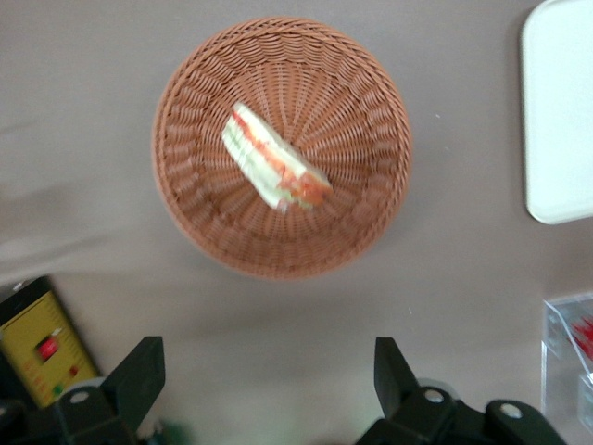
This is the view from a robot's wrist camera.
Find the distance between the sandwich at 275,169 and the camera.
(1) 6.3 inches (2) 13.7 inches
(2) 13.7 inches
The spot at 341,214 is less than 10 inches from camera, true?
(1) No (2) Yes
(1) No
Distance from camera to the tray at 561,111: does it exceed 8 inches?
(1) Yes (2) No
(1) Yes
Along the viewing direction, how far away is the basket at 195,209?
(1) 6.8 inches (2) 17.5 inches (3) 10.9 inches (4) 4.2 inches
(2) 17.5 inches
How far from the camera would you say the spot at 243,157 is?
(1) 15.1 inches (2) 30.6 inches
(1) 15.1 inches
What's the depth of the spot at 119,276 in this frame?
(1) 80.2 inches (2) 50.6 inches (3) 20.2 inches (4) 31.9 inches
(3) 20.2 inches
